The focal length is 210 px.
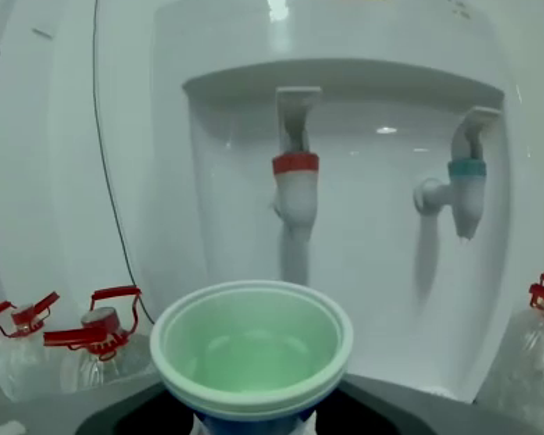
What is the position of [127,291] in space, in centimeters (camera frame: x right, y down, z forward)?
(-28.4, 13.4, 33.7)

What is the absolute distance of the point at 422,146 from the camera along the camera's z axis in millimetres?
147

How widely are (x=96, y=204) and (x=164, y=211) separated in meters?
0.221

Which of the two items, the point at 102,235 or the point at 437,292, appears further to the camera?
the point at 102,235

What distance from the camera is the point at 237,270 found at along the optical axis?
0.162 m

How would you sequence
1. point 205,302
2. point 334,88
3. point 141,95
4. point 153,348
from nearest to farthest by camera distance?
point 153,348 → point 205,302 → point 334,88 → point 141,95

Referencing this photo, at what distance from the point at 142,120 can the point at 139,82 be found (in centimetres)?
10.4

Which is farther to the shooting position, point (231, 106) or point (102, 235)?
point (102, 235)

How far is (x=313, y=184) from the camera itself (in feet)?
0.353

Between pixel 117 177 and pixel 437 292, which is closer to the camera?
pixel 437 292

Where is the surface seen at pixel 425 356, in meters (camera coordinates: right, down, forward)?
(0.155, 0.126, 0.152)

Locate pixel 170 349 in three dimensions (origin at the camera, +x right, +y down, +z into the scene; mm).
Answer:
(-42, 53, 68)

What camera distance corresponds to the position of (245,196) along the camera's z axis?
15.9 cm

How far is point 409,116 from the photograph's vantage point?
0.483ft

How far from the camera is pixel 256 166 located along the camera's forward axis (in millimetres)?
158

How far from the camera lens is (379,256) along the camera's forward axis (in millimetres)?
155

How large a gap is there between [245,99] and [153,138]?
38.6cm

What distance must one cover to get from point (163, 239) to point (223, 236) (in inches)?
14.04

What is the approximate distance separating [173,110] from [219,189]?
0.390 meters

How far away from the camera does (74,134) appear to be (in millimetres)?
451

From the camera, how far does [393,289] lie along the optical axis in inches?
6.07

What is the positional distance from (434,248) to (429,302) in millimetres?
48

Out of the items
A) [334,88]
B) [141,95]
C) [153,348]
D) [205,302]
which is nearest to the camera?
[153,348]
